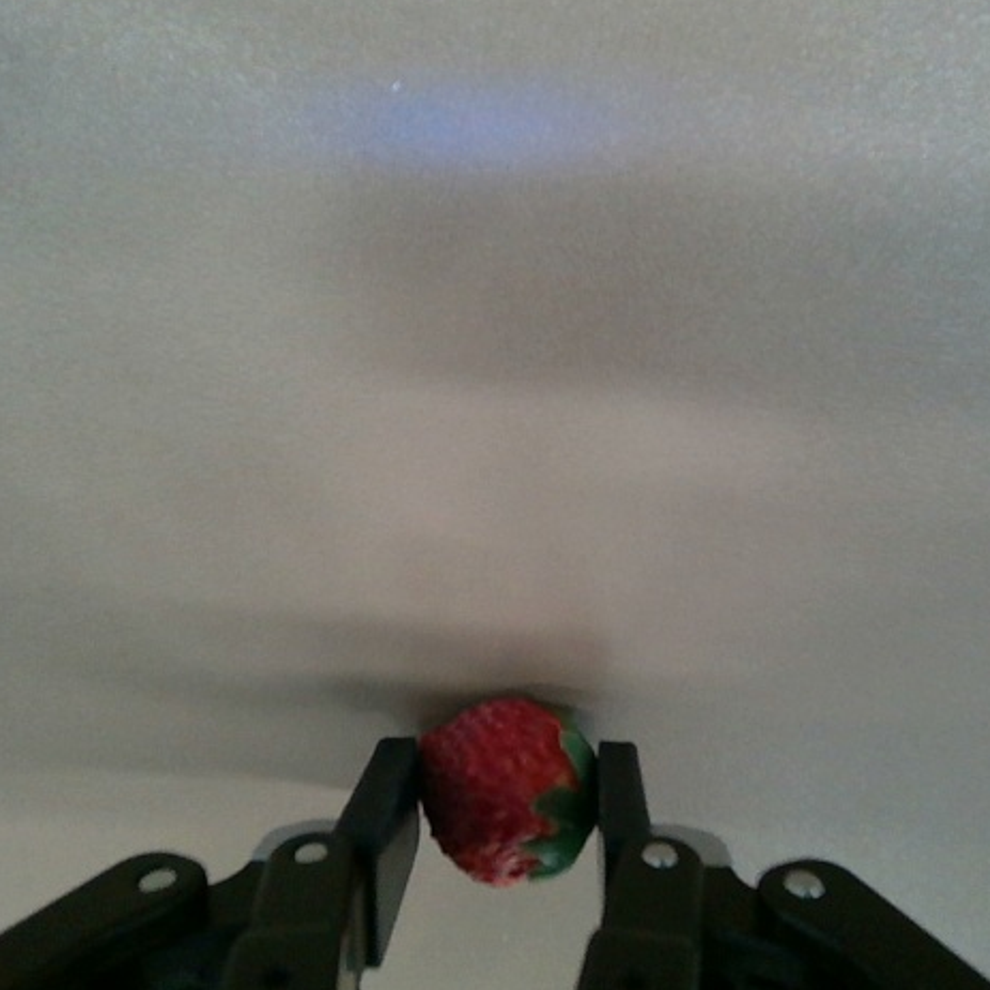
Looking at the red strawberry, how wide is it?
Something like 3.1 centimetres.

